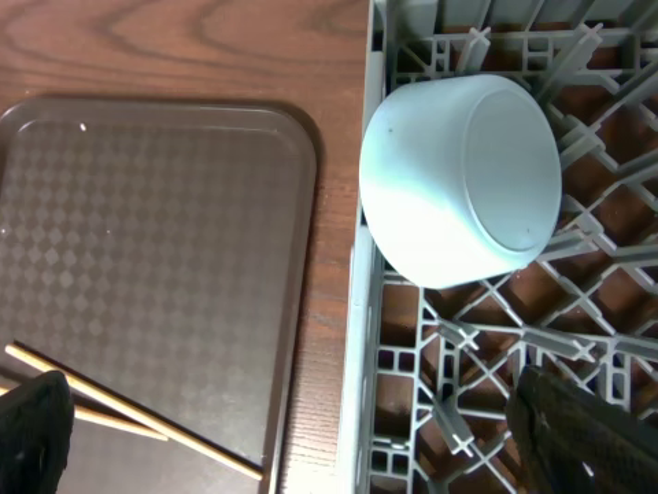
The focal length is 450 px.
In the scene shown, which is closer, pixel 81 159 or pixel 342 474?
pixel 342 474

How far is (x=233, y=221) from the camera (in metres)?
0.344

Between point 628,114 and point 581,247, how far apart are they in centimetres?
13.1

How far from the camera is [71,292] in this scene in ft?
1.158

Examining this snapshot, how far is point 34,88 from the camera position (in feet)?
1.246

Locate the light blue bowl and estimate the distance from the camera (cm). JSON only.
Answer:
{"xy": [462, 180], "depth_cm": 21.0}

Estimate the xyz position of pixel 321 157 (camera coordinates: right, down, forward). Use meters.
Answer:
(-0.007, -0.069, 0.342)

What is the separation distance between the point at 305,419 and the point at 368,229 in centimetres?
16.5

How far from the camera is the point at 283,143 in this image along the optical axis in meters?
0.346

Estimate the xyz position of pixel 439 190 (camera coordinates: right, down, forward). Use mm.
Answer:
(50, -26, 212)

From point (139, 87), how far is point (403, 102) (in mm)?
252

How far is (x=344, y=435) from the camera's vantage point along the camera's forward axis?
0.225 metres

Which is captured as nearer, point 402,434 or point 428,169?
point 428,169

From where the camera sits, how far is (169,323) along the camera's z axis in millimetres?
341

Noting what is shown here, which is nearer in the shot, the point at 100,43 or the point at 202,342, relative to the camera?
the point at 202,342

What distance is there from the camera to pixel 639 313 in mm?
305

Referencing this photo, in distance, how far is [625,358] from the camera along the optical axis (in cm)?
29.0
